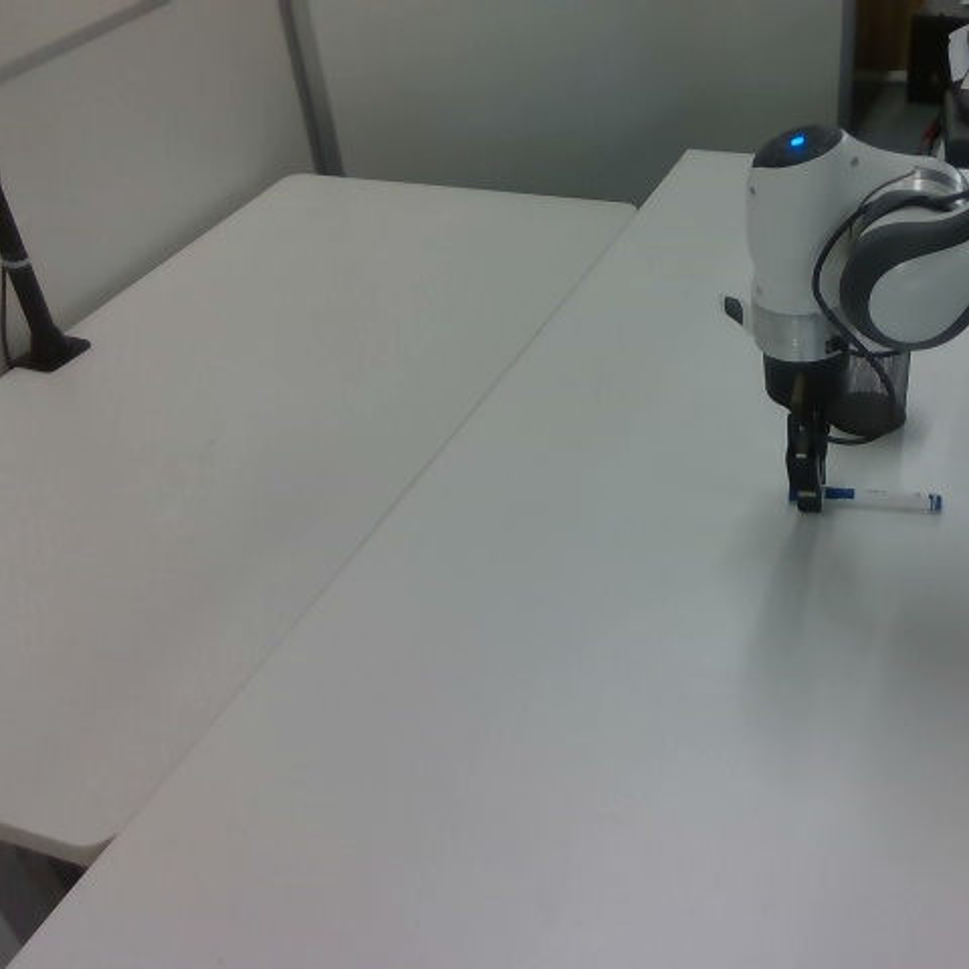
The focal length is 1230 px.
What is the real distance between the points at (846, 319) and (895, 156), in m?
0.136
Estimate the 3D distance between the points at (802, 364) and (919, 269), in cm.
20.9
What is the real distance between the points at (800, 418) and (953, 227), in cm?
25.8
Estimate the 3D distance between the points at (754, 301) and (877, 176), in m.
0.145
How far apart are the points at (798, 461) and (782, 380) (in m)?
0.072
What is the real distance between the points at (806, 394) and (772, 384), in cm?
3.3
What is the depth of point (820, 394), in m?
1.057
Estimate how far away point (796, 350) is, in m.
1.021
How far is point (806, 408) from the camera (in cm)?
106.5
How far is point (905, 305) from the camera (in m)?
0.879
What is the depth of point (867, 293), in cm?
88.9
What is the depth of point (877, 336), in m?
0.913
